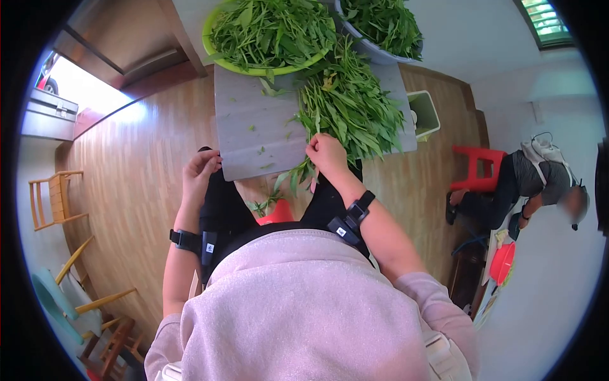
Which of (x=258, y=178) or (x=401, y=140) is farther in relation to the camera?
(x=258, y=178)

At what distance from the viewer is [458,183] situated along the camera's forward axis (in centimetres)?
124.6

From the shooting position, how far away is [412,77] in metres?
1.114

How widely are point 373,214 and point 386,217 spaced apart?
25 millimetres

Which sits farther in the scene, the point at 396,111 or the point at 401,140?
the point at 401,140

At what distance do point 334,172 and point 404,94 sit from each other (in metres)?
0.403

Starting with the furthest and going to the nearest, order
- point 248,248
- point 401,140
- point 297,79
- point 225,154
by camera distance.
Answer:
1. point 401,140
2. point 297,79
3. point 225,154
4. point 248,248

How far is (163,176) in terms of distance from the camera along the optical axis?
0.743m

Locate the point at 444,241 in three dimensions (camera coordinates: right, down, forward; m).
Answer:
(1.110, 0.468, 1.351)

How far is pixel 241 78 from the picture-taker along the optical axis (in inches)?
16.22

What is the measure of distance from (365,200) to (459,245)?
5.755 ft

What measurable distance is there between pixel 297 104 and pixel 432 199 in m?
1.253

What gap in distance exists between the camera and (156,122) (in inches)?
27.79

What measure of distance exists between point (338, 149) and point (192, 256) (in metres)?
0.360

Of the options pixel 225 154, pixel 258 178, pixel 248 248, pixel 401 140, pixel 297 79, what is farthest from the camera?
pixel 258 178

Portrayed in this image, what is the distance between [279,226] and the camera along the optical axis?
0.471 metres

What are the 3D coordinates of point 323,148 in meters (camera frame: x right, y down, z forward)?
(0.018, -0.078, 0.395)

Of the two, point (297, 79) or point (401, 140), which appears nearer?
point (297, 79)

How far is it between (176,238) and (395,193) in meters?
1.147

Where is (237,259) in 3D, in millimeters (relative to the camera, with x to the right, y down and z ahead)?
(-114, 106, 256)

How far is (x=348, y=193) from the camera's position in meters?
0.366

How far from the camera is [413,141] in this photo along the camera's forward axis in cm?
54.8

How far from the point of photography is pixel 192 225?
30.6 cm
